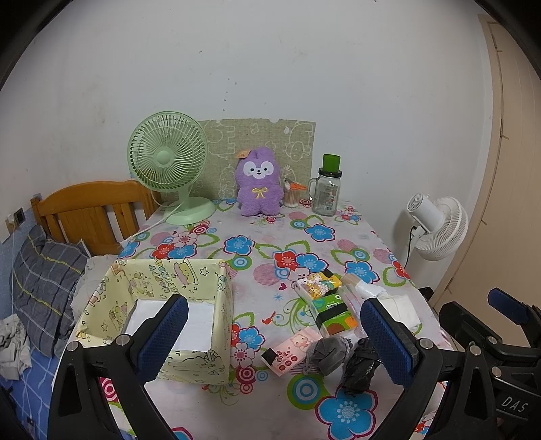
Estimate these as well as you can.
Depth comparison of the cotton-swab tub at <292, 195> and the grey pouch at <330, 352>: the farther is the cotton-swab tub.
The cotton-swab tub at <292, 195> and the pale yellow cartoon-print box at <176, 281> are 18.5 inches apart.
Looking at the purple plush toy at <259, 183> and the pale yellow cartoon-print box at <176, 281>, what sits nearer the lens is the pale yellow cartoon-print box.
The pink card at <292, 349> has a depth from the camera of 10.3 inches.
Of the spot at <135, 203> and the green desk fan at <169, 162>, the one in front from the camera's view is the green desk fan at <169, 162>.
